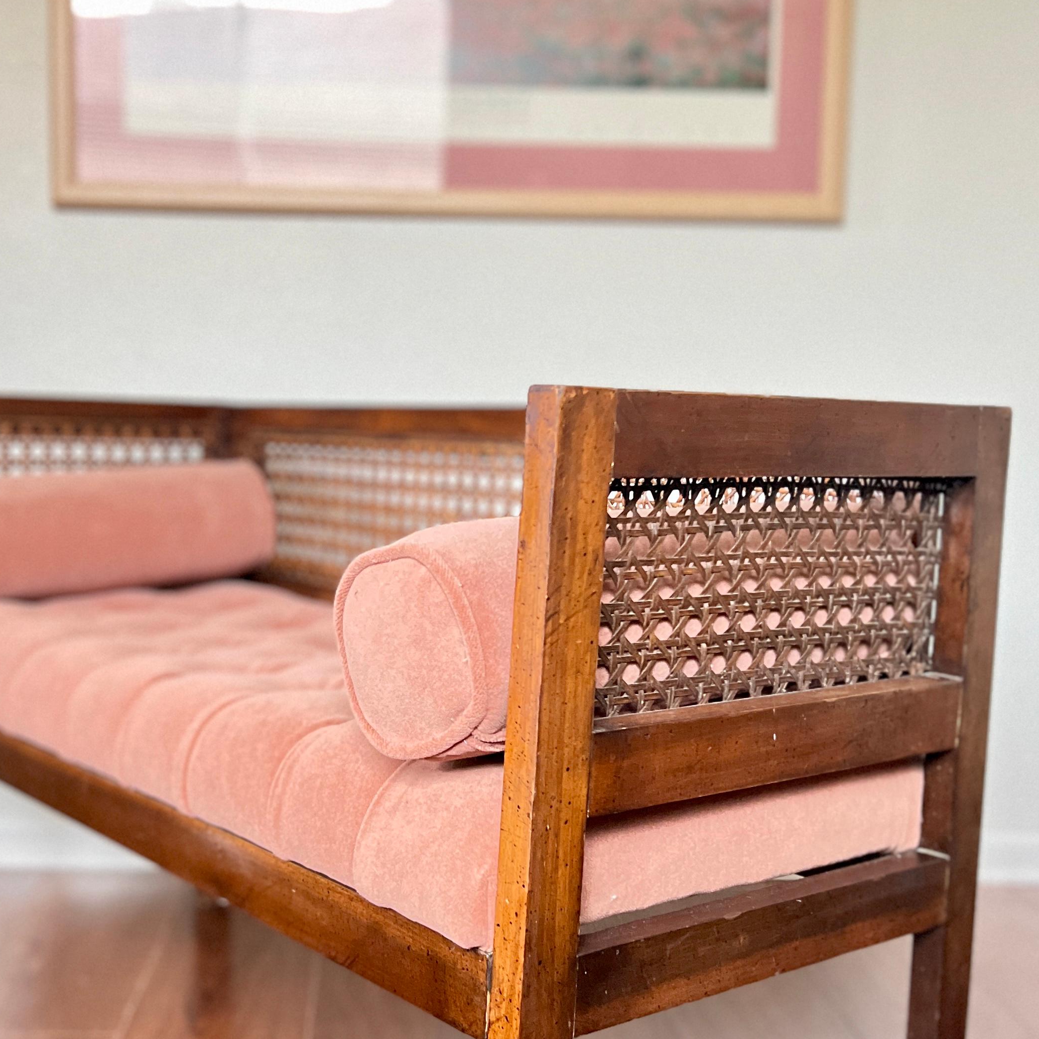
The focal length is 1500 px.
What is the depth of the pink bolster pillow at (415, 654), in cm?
91.8
